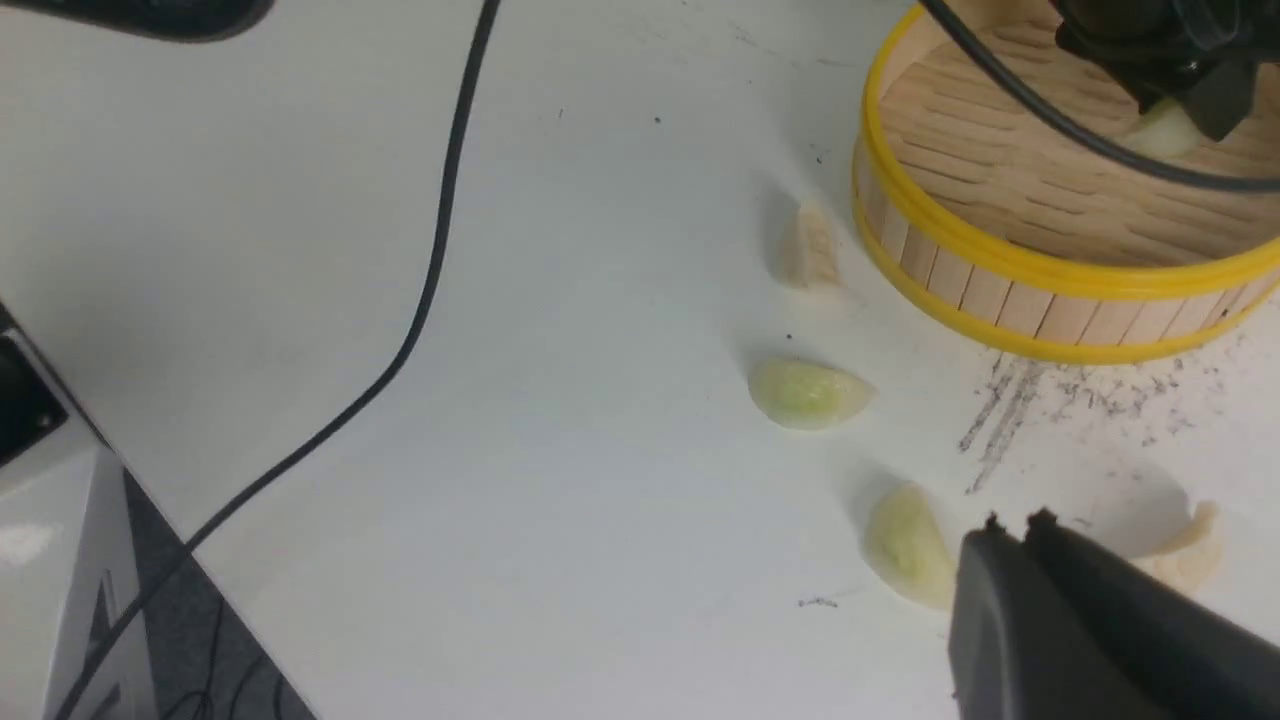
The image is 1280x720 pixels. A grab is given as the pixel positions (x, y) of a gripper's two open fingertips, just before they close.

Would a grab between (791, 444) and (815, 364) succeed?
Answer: Yes

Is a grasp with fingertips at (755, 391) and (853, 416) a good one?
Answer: No

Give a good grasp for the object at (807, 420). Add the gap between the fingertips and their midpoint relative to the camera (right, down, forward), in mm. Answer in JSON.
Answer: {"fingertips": [[785, 466], [818, 343]], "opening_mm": 71, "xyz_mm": [70, 12, 440]}

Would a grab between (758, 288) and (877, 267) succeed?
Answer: No

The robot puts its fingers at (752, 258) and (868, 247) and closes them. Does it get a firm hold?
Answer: No

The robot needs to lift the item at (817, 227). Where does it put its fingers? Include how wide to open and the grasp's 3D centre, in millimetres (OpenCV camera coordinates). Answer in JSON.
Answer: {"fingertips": [[799, 191], [820, 313]], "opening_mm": 85, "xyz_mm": [82, -69, 489]}

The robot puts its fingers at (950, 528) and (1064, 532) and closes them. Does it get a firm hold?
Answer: No

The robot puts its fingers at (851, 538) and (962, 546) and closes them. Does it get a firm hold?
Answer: Yes

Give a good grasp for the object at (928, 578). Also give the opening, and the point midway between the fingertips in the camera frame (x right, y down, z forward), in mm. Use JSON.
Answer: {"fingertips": [[849, 554], [959, 530]], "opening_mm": 49, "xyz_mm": [108, 72, 398]}

